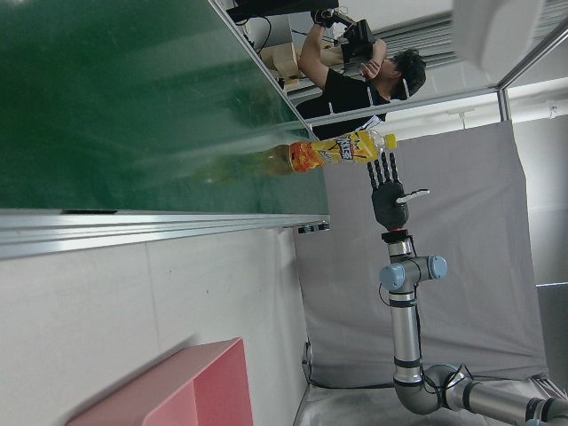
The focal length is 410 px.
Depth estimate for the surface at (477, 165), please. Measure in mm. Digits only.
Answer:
1641
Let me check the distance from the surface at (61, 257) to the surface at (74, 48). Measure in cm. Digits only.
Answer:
32.9
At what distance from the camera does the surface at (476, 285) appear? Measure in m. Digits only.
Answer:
1.644
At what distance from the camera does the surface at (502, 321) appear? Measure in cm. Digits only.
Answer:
162.6
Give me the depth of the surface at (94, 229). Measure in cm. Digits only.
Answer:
22.2
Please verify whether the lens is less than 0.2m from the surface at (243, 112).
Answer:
nope
